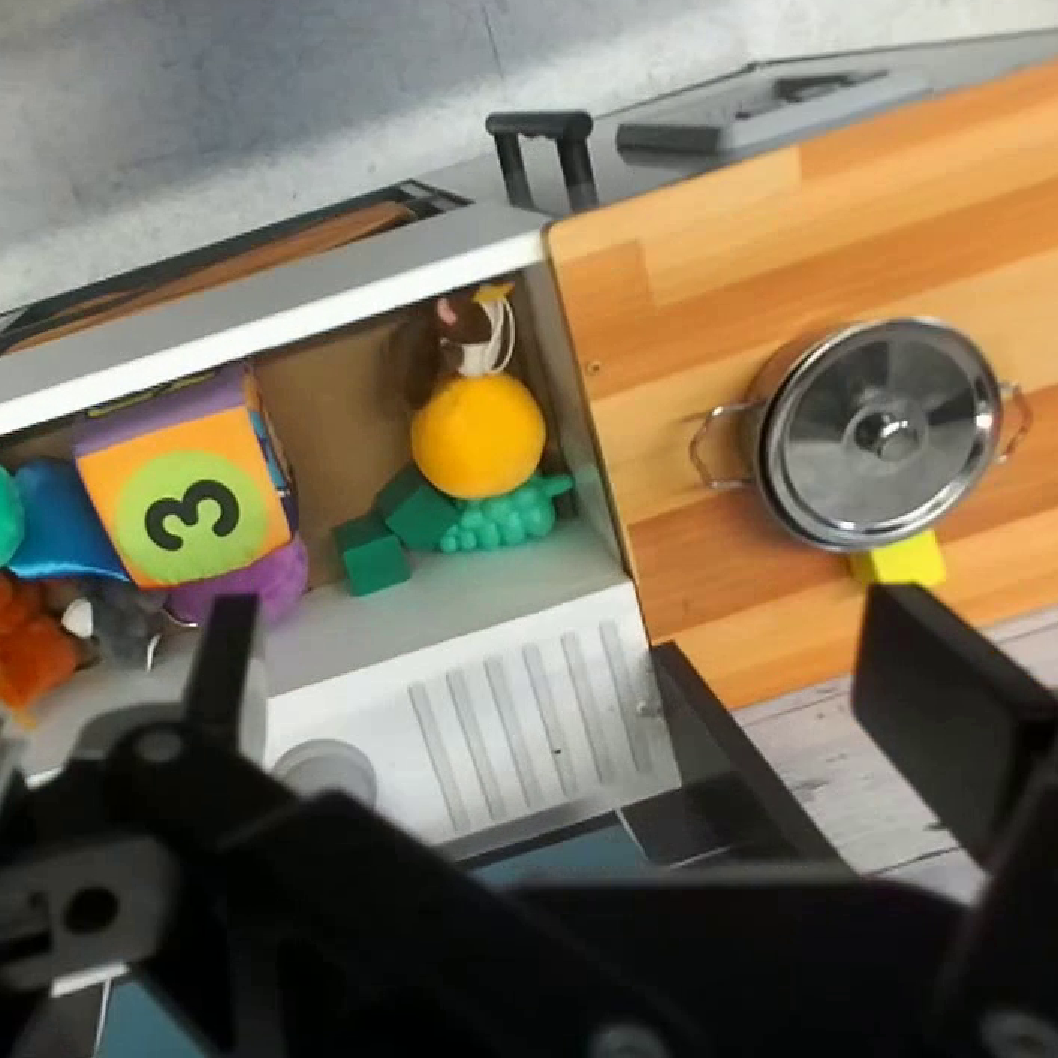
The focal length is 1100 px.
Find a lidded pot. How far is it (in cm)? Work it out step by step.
Pixel: (882, 434)
Edges: (771, 513), (968, 338)
Size in the image = √((968 − 771)² + (513 − 338)²) = 264 px
True size ≈ 9.7 cm
Distance from the camera = focal length × true size ÷ size in the image = 1100 × 9.7 ÷ 264 = 40.4 cm
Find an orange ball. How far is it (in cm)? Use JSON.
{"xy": [478, 439], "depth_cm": 48.7}
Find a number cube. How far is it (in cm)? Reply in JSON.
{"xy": [186, 497], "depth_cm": 46.3}
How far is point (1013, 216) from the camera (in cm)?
43.1
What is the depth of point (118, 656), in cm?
53.4
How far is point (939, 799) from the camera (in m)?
0.14
